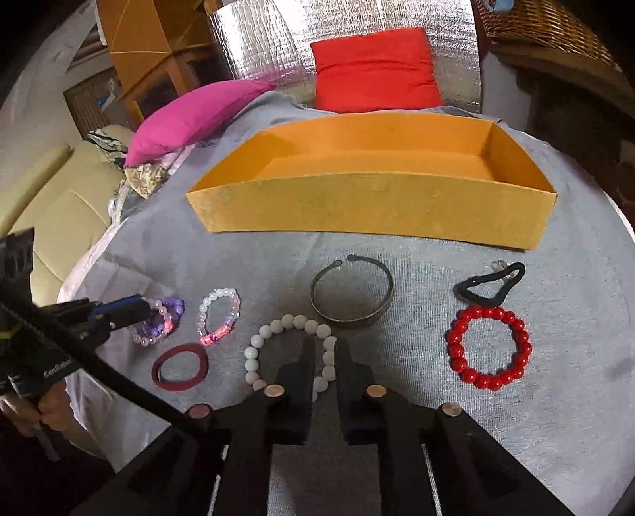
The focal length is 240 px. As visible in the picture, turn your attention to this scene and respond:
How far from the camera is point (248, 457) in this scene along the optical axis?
45mm

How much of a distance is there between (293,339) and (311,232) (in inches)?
4.30

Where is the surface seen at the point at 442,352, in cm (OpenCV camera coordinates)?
(7.6, 4.6, 13.5)

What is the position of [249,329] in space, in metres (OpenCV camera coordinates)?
(-0.055, 0.038, 0.180)

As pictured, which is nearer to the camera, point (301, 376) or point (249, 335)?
point (301, 376)

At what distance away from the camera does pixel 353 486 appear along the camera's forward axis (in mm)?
98

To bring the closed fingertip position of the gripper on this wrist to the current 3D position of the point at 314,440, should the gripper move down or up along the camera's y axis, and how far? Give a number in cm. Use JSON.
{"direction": "down", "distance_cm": 5.7}

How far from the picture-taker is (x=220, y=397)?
5.83 inches

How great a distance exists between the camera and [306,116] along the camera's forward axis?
52.2 centimetres

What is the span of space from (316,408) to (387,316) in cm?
7.6

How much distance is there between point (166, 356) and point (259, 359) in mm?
96

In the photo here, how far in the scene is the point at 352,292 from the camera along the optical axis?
0.178 m

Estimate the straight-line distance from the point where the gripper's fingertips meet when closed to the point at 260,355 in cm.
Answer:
5.9

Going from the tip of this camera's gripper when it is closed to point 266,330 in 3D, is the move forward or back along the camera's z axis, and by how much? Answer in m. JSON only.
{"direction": "forward", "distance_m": 0.045}

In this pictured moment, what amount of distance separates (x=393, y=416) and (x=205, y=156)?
0.655 m

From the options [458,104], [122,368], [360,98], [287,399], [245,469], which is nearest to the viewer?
[245,469]

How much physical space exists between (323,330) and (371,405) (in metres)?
0.093

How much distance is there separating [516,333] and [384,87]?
0.736 m

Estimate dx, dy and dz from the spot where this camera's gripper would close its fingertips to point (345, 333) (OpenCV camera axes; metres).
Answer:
(0.015, -0.001, 0.031)

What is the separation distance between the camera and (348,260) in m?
0.199

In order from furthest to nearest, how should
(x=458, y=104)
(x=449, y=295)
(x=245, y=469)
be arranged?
(x=458, y=104)
(x=449, y=295)
(x=245, y=469)

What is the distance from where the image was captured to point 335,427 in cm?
12.3

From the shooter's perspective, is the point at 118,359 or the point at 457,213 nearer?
the point at 457,213

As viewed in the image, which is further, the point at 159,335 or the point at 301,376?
the point at 159,335

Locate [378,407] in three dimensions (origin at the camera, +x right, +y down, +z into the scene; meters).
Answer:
(0.018, 0.040, 0.067)

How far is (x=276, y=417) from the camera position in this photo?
6.6 centimetres

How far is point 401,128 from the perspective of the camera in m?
0.282
